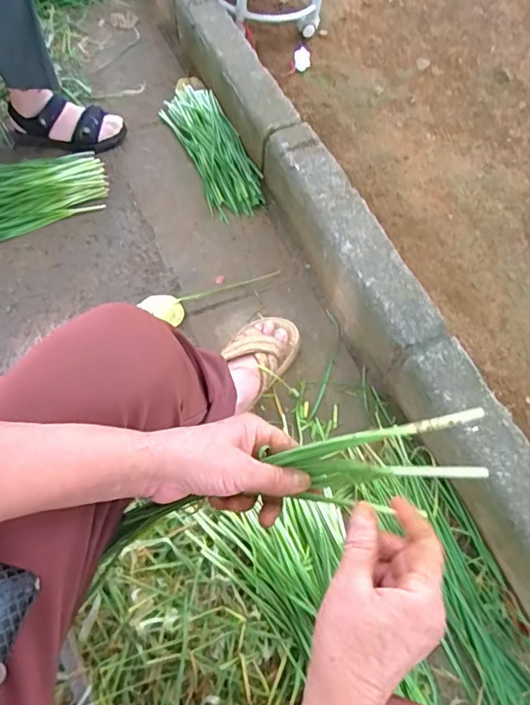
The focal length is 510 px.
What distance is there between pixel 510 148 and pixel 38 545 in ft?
3.97

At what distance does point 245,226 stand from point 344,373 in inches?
14.23

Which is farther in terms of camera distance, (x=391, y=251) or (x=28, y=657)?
(x=391, y=251)

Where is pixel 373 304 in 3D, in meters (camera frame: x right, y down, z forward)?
(0.170, -0.077, 0.806)

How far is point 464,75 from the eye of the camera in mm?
1241

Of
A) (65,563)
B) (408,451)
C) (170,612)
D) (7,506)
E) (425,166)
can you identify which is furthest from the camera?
(425,166)

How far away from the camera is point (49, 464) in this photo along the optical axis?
319 mm

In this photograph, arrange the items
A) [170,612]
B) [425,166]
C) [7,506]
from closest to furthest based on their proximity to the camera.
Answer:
[7,506], [170,612], [425,166]

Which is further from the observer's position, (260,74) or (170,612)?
(260,74)

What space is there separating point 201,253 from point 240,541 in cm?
51.8

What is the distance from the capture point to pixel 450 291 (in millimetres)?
964

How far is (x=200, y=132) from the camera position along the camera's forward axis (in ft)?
3.52

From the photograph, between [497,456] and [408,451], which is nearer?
[497,456]

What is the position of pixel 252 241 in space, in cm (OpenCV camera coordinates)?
(-2.5, -21.7, 98.6)

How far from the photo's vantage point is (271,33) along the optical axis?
122.1 centimetres

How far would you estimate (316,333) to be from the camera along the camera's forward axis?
898 mm

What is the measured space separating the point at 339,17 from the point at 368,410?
1.07m

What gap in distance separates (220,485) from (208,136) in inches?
35.72

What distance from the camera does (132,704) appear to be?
635mm

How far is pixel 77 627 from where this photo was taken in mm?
682

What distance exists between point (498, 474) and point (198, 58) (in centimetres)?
100.7

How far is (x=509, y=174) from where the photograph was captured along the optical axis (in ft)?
3.63

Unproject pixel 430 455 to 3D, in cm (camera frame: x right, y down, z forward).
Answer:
(25.5, 15.8, 80.5)
